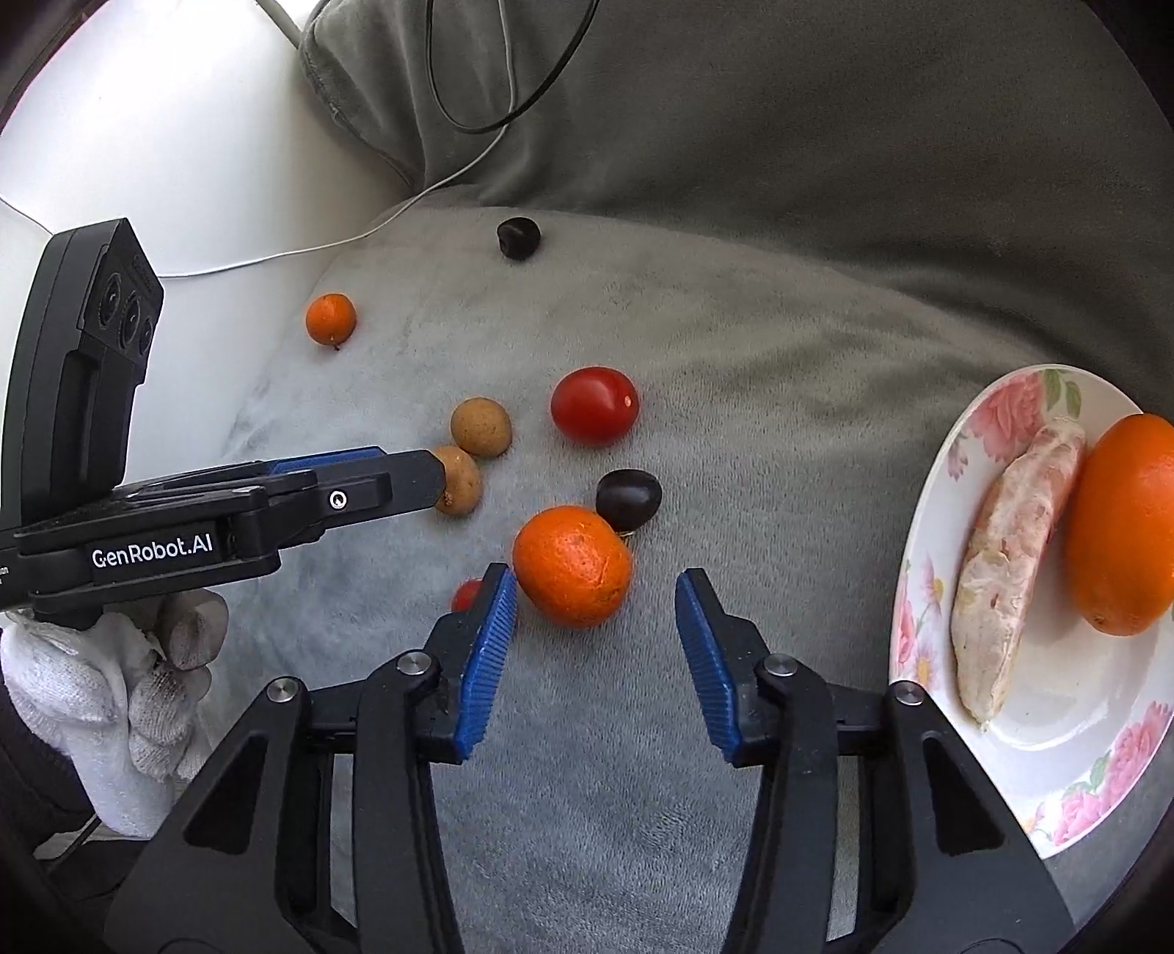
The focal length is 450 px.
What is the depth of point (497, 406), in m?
0.191
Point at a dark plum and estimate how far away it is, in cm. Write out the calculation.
Pixel: (628, 500)
Edge pixels: (606, 474), (650, 520)
Span in the image = √((650 − 606)² + (520 − 474)²) = 64 px
Real span ≈ 2.2 cm
Distance from the camera = focal length × real span ÷ span in the image = 450 × 2.2 ÷ 64 = 15.5 cm
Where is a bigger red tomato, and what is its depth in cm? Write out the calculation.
Pixel: (595, 406)
Edge pixels: (564, 436), (625, 375)
Span in the image = √((625 − 564)² + (436 − 375)²) = 86 px
Real span ≈ 3.3 cm
Distance from the camera = focal length × real span ÷ span in the image = 450 × 3.3 ÷ 86 = 17.3 cm
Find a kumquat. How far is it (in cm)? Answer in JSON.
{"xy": [331, 318], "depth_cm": 25.6}
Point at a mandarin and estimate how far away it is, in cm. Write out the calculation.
Pixel: (573, 566)
Edge pixels: (531, 518), (613, 614)
Span in the image = √((613 − 531)² + (614 − 518)²) = 126 px
Real span ≈ 4.0 cm
Distance from the camera = focal length × real span ÷ span in the image = 450 × 4.0 ÷ 126 = 14.3 cm
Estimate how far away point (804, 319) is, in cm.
16.7
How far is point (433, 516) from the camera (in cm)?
19.7
